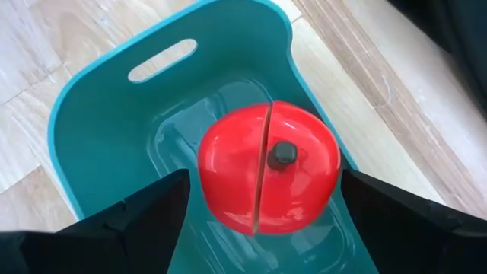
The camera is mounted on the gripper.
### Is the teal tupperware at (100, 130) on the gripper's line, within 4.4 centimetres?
no

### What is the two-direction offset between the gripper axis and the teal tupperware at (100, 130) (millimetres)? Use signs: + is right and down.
(-77, -21)

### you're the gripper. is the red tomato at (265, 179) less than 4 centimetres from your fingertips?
yes

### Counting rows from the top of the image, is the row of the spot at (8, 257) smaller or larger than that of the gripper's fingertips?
larger

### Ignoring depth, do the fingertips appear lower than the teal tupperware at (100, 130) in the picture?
yes

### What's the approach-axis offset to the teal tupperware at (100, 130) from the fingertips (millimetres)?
10

